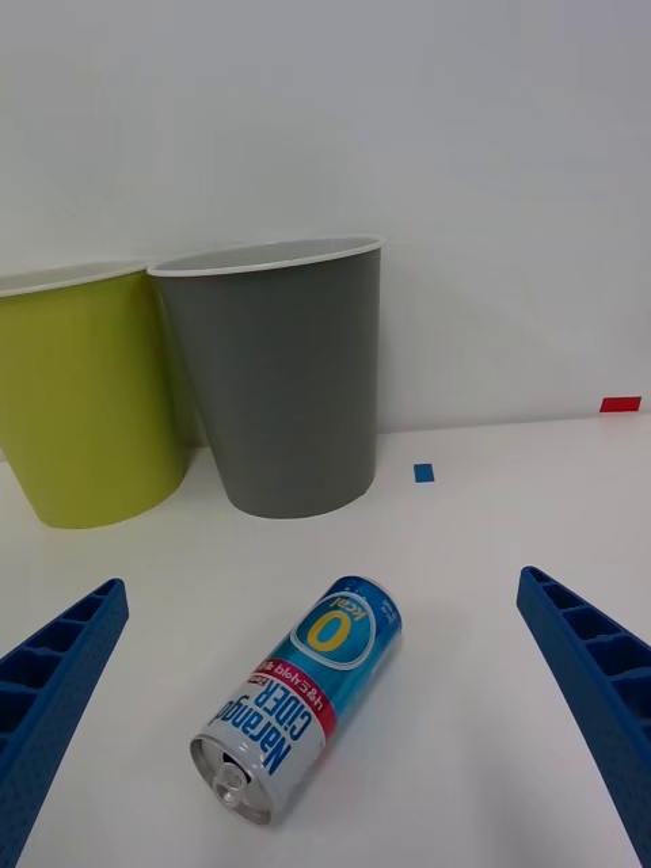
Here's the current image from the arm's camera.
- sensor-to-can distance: 26.6 centimeters
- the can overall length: 13.9 centimeters
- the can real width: 5.3 centimeters
